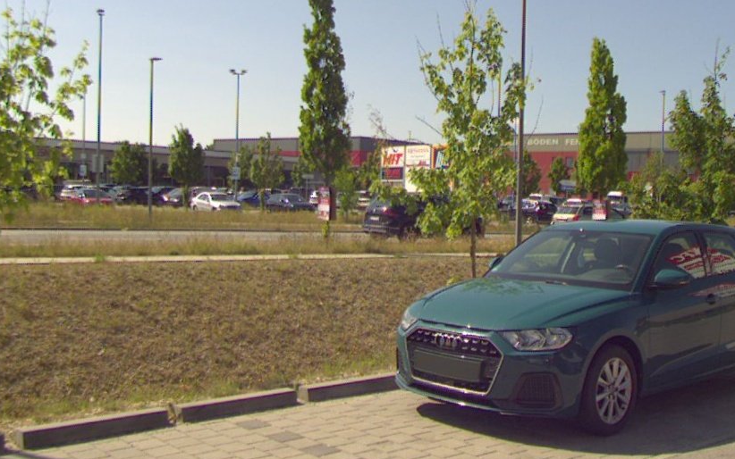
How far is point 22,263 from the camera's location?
1434 cm

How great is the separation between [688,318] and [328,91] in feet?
55.4

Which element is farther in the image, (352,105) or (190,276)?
(352,105)

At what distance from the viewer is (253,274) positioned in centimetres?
1633

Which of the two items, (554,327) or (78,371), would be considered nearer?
(554,327)

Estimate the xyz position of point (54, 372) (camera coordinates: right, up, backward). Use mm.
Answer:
(-4134, -1831, -11788)

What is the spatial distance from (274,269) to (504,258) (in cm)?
967

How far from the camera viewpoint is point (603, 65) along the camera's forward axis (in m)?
29.2

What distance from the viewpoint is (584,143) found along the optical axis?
29.2 metres

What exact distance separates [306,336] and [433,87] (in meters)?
4.47

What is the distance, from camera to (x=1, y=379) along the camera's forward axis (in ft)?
37.2

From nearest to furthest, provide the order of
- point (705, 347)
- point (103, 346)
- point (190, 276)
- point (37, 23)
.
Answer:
1. point (705, 347)
2. point (37, 23)
3. point (103, 346)
4. point (190, 276)

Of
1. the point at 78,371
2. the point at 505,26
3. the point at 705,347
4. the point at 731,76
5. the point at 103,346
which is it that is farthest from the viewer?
the point at 731,76

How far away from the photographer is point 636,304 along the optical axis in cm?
624

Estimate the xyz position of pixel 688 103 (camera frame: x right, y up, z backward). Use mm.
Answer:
(6662, 2524, -18351)

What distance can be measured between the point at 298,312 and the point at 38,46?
23.9ft

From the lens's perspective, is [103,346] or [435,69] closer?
[103,346]

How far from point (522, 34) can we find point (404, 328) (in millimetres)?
15795

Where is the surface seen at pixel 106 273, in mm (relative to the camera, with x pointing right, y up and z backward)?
(-4288, -701, -14638)

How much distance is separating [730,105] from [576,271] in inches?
495

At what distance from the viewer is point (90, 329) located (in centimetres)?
1299

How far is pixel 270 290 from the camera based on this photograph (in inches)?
627

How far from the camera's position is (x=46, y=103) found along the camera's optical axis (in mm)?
9389
